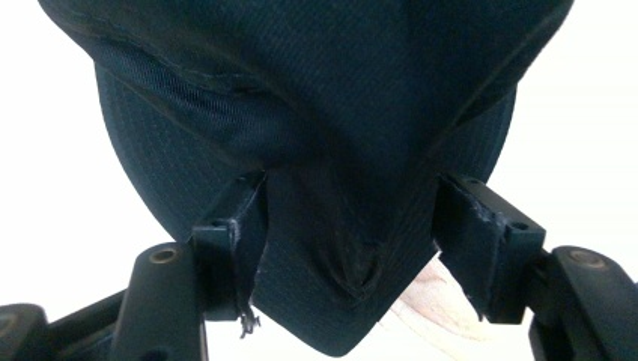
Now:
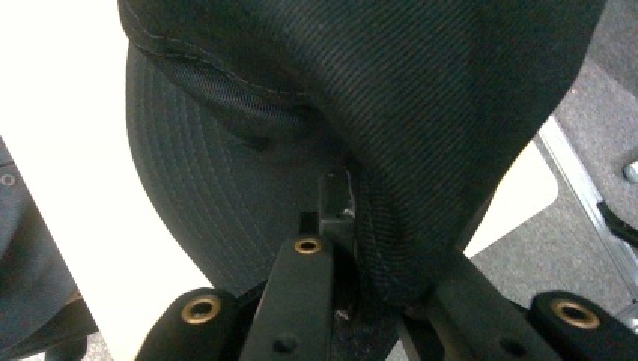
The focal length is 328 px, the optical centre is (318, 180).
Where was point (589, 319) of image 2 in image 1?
on the gripper
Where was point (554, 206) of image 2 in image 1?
out of view
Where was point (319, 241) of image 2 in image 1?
on the gripper
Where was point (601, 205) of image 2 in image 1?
out of view
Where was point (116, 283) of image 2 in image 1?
out of view
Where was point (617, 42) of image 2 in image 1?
out of view
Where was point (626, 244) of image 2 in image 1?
out of view
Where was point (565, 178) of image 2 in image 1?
out of view
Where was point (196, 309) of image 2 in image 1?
on the gripper
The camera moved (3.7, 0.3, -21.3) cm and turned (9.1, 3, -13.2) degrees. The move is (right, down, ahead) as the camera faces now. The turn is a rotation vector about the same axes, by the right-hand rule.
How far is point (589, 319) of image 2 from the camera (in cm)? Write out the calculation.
Same point in image 1: it moves with the camera, so can't triangulate
Depth by eye ~ 5.6 cm
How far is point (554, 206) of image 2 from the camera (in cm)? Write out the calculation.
Same point in image 1: out of view, so can't triangulate
Depth by eye ~ 116.7 cm
